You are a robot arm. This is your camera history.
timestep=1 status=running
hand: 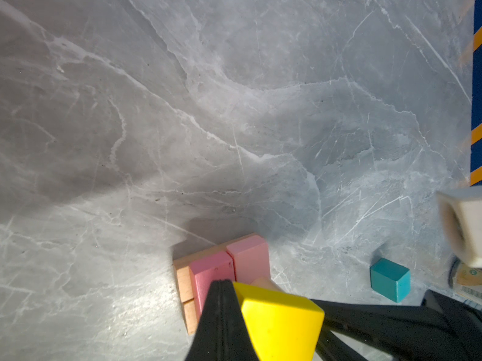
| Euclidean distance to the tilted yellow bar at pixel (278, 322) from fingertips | 3.8 cm |
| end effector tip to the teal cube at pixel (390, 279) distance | 26.3 cm |
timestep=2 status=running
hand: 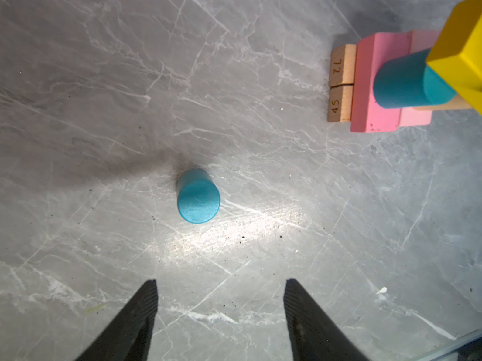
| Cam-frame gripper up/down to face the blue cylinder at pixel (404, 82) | Up |
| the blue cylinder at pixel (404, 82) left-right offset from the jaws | 11.1 cm to the right |
